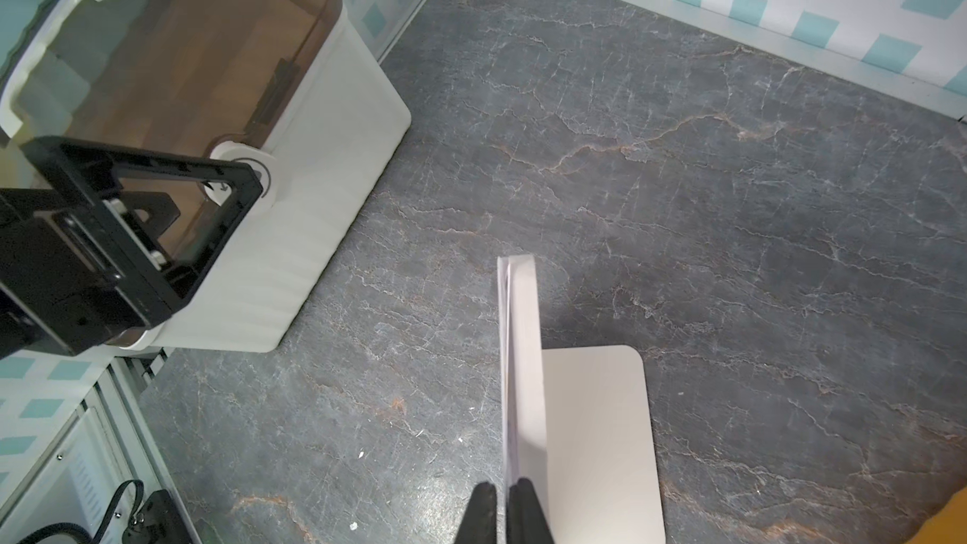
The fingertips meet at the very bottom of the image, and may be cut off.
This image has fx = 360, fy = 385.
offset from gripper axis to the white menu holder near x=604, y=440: right: 8.1 cm; down: 13.0 cm
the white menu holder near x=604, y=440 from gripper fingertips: 21.5 cm
